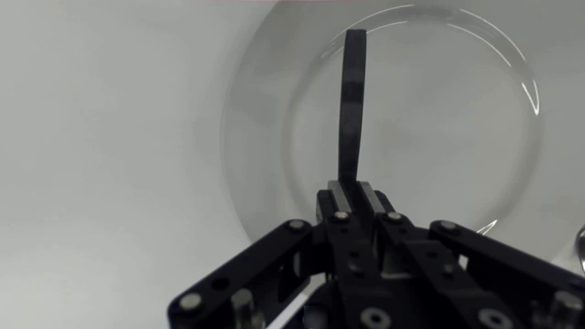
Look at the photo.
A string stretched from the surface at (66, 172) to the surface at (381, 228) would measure 227 mm.
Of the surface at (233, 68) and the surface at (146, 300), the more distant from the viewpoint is the surface at (146, 300).
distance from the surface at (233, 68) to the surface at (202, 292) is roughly 165 mm
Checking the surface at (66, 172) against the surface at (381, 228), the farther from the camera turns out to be the surface at (66, 172).
